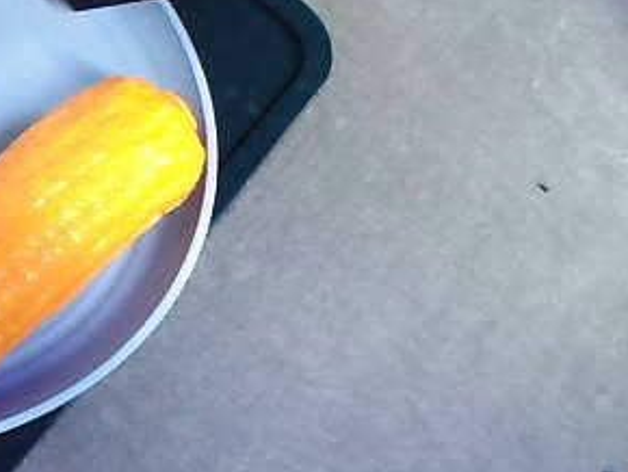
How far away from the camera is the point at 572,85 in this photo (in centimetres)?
44.8

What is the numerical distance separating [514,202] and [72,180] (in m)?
0.194

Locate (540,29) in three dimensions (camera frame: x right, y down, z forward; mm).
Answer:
(104, -95, 452)

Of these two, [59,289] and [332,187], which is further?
[332,187]

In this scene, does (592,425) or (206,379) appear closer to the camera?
(206,379)

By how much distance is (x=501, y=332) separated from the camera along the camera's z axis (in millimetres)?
396

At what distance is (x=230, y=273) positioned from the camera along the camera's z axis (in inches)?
14.38

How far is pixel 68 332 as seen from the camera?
333 mm

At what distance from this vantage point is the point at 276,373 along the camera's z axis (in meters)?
0.359

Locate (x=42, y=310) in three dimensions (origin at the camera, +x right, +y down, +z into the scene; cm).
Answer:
(-8.2, 2.3, 30.4)

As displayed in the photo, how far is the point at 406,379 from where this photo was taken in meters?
0.375

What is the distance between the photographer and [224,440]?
1.132ft

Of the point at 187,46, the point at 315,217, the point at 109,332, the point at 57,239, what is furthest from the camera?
the point at 315,217

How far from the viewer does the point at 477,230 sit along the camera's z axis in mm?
408

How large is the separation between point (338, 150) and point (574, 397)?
0.140m

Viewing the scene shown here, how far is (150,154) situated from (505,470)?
183mm

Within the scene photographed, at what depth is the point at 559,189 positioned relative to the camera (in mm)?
428

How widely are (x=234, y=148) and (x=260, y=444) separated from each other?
0.112 metres

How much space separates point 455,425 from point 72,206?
16.9 cm

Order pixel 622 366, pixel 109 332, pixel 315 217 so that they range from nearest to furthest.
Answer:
pixel 109 332
pixel 315 217
pixel 622 366

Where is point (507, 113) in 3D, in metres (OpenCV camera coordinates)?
(0.085, -0.054, 0.431)

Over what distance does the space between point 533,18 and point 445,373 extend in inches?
6.97

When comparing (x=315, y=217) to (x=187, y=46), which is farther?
(x=315, y=217)
